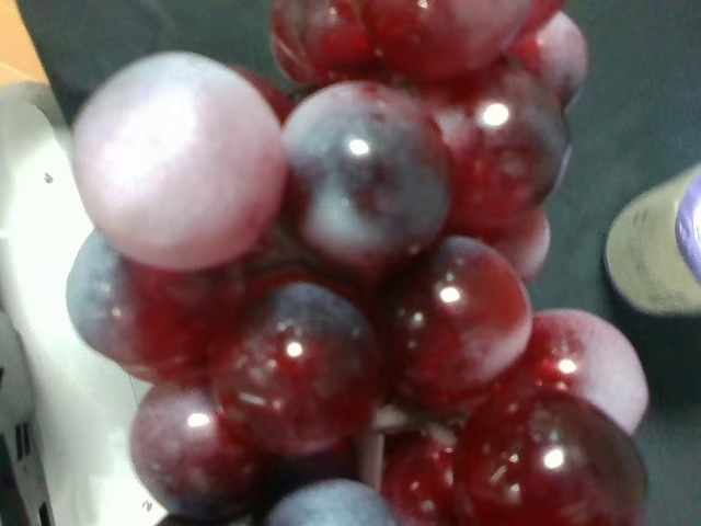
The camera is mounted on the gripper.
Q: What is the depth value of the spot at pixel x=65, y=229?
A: Close to 19.7 in.
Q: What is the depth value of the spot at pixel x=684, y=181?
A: Close to 10.7 in.
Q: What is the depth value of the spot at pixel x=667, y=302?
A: Close to 12.6 in.
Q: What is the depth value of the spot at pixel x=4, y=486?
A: Close to 15.7 in.
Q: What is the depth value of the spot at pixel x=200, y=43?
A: Close to 15.7 in.
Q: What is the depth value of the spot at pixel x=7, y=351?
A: Close to 18.1 in.
